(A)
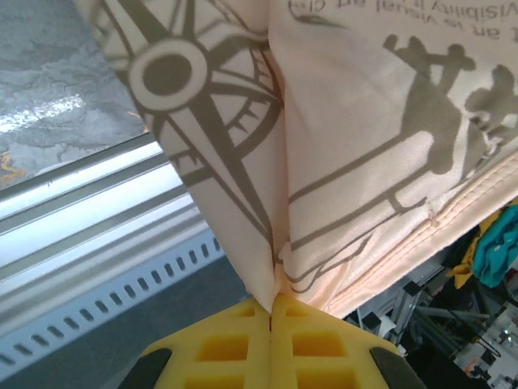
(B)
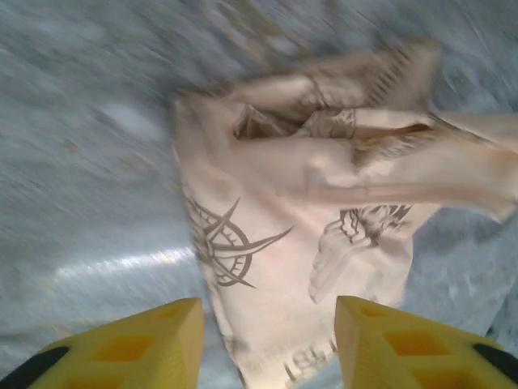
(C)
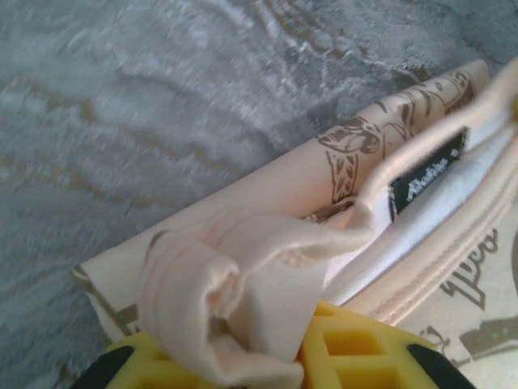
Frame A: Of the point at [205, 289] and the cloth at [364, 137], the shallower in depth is the cloth at [364, 137].
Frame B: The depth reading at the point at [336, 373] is 40.5 centimeters.
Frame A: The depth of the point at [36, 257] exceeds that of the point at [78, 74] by 3.7 centimeters.
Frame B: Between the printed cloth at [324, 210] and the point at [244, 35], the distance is 11.2 centimeters.
